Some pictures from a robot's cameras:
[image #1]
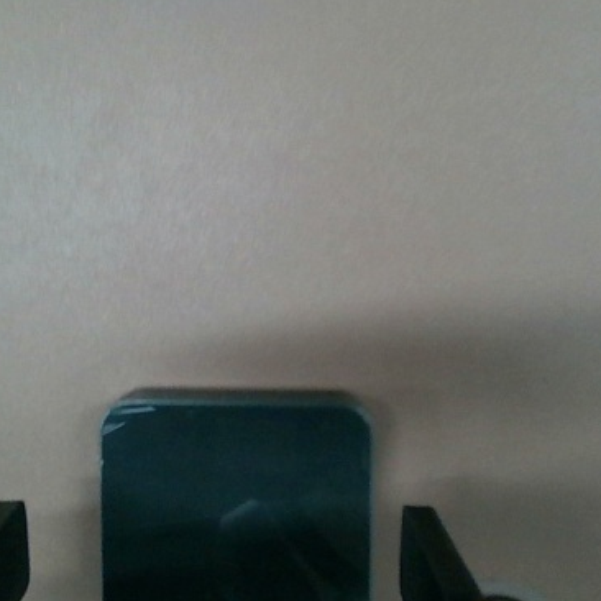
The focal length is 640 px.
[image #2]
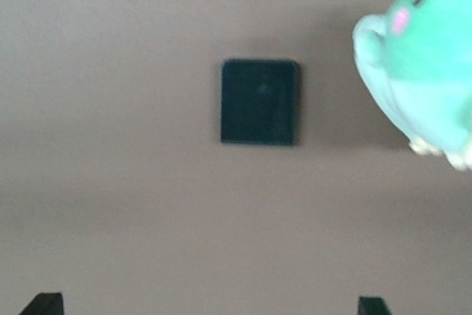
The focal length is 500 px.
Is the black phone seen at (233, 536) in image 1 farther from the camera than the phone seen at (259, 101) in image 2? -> No
